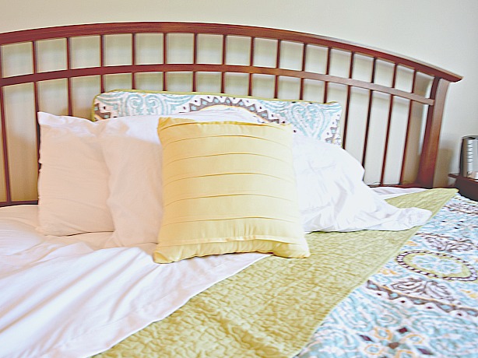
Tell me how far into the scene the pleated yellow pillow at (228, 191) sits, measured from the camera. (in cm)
approximately 192 centimetres
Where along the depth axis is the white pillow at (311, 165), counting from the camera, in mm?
approximately 2234 millimetres
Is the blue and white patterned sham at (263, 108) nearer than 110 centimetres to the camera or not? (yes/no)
no
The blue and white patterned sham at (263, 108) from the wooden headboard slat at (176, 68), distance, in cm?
approximately 33 centimetres
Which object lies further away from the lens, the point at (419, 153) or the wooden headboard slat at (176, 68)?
the point at (419, 153)
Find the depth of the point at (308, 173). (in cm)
approximately 221 centimetres
